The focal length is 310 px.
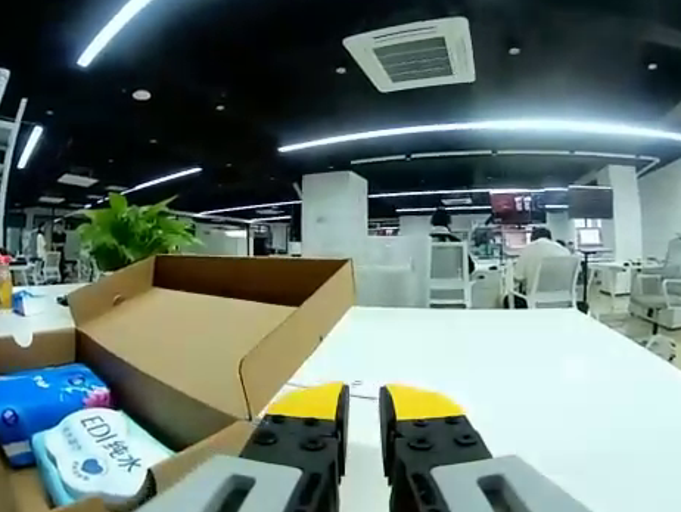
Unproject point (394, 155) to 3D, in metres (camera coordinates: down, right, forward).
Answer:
(-1.547, 0.827, 4.569)

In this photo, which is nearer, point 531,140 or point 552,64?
point 552,64

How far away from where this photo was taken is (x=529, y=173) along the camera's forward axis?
449.3cm

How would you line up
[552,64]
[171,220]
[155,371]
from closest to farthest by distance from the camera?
1. [155,371]
2. [171,220]
3. [552,64]

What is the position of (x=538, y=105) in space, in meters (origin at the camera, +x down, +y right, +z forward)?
(-1.640, 2.167, 2.597)

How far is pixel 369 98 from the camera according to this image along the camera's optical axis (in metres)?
2.93

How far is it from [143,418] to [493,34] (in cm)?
278.2

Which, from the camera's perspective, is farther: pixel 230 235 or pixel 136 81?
pixel 230 235

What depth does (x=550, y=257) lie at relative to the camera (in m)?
1.95

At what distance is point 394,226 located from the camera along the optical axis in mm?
5170

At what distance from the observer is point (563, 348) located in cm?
41.8

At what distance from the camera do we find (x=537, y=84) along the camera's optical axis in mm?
2255

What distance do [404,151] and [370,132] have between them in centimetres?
96.7

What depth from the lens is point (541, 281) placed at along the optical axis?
201.2 centimetres

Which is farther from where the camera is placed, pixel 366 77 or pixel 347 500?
pixel 366 77

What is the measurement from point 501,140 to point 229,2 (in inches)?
146.53

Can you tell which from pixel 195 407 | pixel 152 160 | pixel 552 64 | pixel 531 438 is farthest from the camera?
pixel 152 160

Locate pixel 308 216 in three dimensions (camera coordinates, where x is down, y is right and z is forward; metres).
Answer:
(-0.672, -0.536, 5.211)

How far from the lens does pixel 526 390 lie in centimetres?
30.7

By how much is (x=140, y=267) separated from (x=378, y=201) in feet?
16.82

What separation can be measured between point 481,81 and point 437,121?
928mm

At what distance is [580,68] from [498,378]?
3091 millimetres

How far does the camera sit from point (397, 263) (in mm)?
1161
